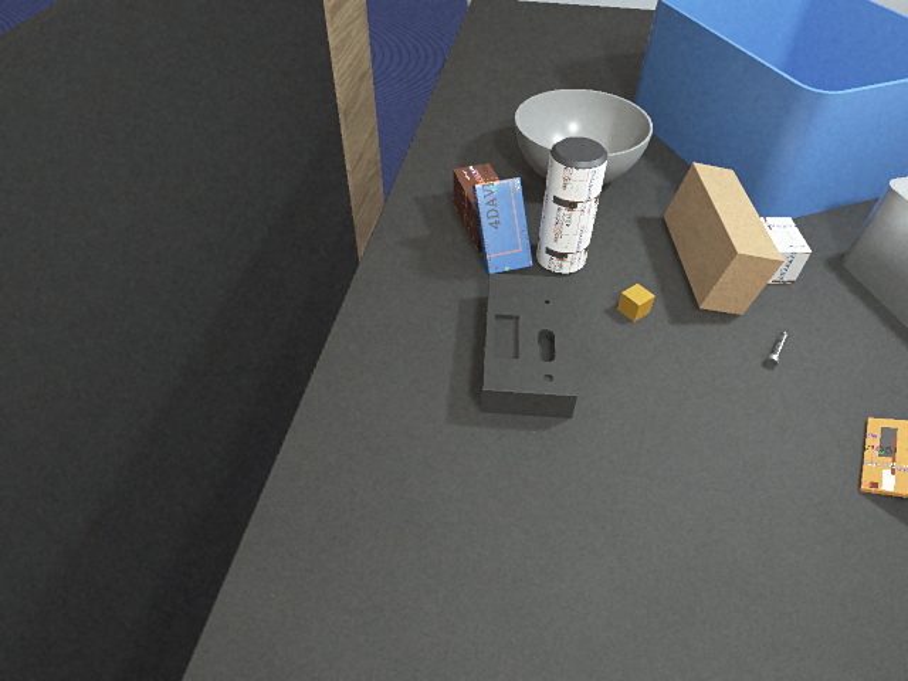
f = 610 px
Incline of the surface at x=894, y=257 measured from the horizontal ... 90°
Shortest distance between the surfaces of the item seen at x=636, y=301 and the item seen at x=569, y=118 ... 162 mm
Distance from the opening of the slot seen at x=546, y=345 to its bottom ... 13 mm
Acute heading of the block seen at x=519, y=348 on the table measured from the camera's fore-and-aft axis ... 4°
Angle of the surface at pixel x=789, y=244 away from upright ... 88°
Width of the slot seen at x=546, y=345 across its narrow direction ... 15 mm
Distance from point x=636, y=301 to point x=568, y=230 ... 96 mm
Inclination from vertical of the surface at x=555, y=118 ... 25°
